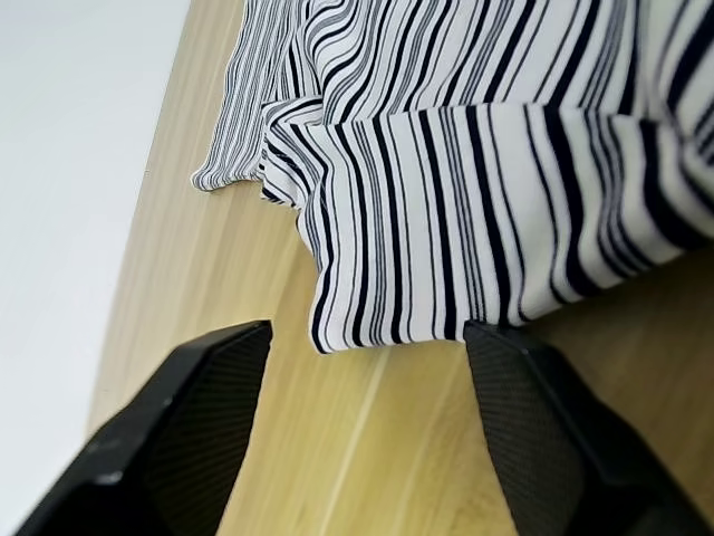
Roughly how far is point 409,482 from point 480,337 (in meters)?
0.06

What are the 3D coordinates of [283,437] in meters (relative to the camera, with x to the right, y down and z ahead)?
(-0.040, 0.075, 0.172)

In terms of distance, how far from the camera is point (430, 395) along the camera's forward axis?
115mm

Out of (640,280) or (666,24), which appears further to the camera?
(640,280)

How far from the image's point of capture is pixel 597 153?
83 millimetres

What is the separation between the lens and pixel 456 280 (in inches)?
4.04

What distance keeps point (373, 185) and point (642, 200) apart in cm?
8.0

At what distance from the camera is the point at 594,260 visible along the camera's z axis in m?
0.08

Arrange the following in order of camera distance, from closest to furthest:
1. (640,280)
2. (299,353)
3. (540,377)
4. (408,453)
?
(540,377) < (640,280) < (408,453) < (299,353)

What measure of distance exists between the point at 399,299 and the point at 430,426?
44 millimetres

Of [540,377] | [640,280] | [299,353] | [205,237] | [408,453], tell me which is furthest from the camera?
[205,237]

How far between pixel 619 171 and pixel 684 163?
1.3 cm

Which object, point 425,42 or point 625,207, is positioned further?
point 425,42

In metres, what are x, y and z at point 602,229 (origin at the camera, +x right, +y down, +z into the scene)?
(0.057, -0.014, 0.080)

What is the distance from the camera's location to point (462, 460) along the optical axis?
4.23 inches

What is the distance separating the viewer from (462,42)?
113 millimetres

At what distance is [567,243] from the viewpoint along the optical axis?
0.09 meters

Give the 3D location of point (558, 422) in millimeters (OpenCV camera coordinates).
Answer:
(32, 22, 55)

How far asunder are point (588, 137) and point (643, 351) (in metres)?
0.05

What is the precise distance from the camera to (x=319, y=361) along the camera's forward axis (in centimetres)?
15.8

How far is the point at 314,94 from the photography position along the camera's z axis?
0.18 metres

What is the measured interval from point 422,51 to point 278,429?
18.2cm

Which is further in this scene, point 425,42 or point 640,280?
point 425,42
